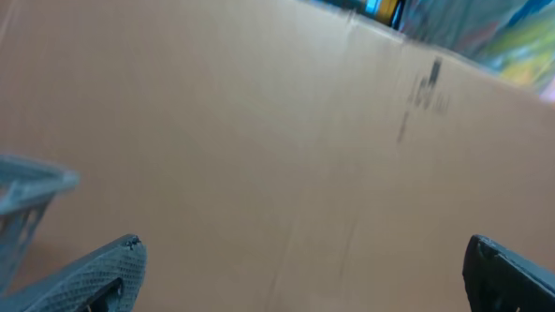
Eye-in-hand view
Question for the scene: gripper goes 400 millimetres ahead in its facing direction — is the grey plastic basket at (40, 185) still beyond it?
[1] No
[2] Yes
1
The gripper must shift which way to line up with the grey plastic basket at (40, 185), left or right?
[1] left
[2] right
1
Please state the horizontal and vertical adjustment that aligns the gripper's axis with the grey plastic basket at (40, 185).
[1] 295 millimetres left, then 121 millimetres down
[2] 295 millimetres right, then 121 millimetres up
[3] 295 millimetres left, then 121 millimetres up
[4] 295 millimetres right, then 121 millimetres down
1
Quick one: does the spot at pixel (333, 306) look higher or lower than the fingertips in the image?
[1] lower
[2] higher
1
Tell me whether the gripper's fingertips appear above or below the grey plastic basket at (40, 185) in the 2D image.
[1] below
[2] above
1
